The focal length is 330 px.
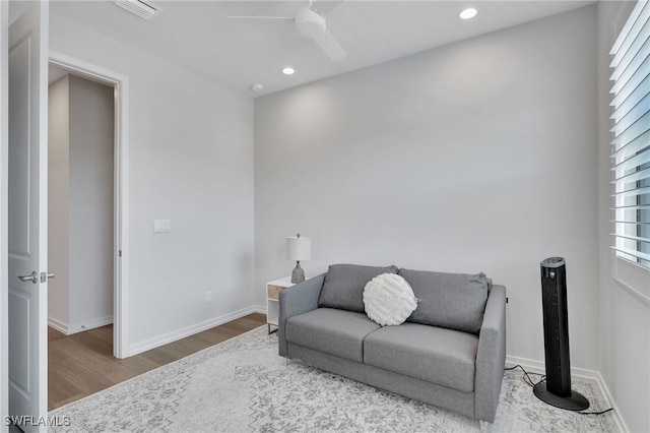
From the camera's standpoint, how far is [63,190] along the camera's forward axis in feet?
12.1

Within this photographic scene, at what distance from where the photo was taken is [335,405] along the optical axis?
2180 millimetres

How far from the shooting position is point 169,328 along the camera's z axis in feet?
11.0

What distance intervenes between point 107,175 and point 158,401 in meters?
2.90

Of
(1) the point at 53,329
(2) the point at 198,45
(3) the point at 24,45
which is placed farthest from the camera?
(1) the point at 53,329

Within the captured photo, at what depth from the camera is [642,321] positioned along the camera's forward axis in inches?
64.6

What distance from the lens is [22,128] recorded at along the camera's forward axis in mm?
1842

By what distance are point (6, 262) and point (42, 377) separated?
63cm

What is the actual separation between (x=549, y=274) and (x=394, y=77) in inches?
88.2

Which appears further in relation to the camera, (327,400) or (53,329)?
(53,329)

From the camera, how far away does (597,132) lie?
2.42m

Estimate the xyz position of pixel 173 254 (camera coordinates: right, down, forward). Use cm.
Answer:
(-158, 40, 340)

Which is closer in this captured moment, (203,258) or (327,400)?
(327,400)

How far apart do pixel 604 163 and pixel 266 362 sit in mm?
3000

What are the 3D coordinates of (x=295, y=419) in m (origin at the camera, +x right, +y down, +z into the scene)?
(-0.19, 1.26, 2.03)

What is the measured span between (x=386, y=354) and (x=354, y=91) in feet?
8.63

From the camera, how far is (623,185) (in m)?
1.99

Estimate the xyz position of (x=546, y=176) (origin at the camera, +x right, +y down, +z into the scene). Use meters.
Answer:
(1.76, -0.32, 2.60)

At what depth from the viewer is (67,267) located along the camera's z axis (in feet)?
11.9

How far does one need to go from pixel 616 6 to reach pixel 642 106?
77 cm

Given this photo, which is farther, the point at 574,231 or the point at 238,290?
the point at 238,290

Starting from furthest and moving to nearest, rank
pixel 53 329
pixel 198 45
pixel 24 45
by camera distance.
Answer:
1. pixel 53 329
2. pixel 198 45
3. pixel 24 45

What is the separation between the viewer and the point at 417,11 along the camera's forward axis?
8.22 ft
